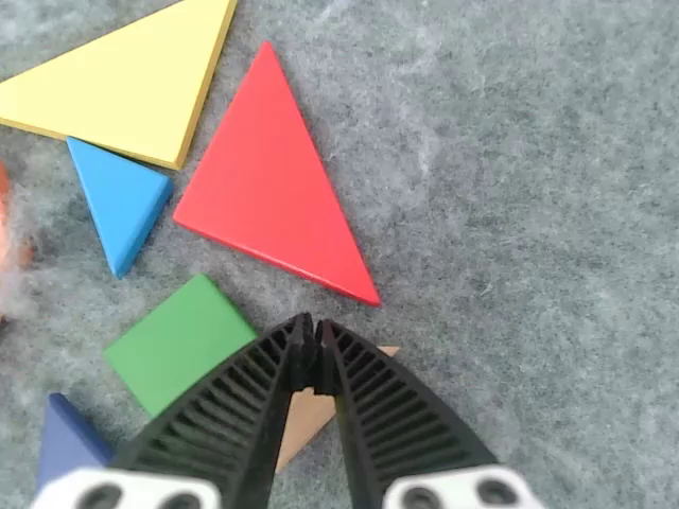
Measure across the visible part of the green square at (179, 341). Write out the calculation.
True size ≈ 3.6 cm
Edges: (125, 384), (230, 302)
Apparent size = √((230 − 125)² + (384 − 302)²) = 133 px
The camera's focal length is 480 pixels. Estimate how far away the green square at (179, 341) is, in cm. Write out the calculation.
Depth = focal length × true size ÷ apparent size = 480 × 3.6 ÷ 133 = 13.0 cm
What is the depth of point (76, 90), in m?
0.15
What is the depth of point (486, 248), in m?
0.15
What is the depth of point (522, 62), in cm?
17.0
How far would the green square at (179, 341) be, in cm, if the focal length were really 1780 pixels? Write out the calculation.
Depth = focal length × true size ÷ apparent size = 1780 × 3.6 ÷ 133 = 48.2 cm
